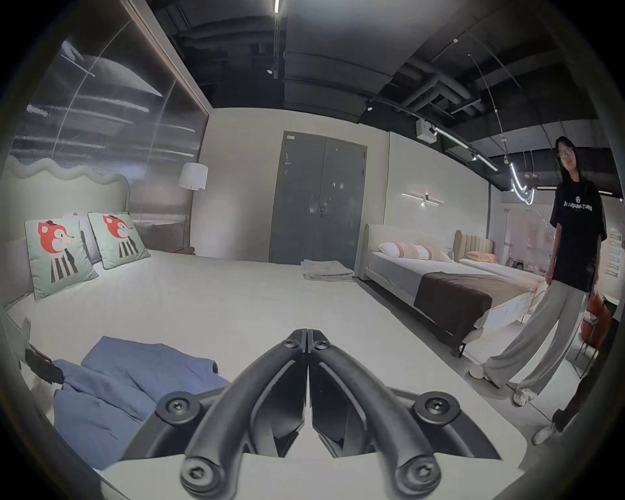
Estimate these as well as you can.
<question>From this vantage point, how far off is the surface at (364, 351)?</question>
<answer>0.44 m</answer>
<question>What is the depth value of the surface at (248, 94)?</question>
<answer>2.38 m</answer>
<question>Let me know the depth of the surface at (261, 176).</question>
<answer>2.67 m</answer>
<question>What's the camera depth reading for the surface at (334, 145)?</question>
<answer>2.76 m</answer>
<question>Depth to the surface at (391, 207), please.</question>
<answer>3.05 m</answer>
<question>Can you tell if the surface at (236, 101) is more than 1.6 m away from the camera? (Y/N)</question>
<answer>Y</answer>
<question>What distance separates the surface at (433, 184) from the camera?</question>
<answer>3.11 m</answer>
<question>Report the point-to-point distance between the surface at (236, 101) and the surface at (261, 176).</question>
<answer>1.59 m</answer>
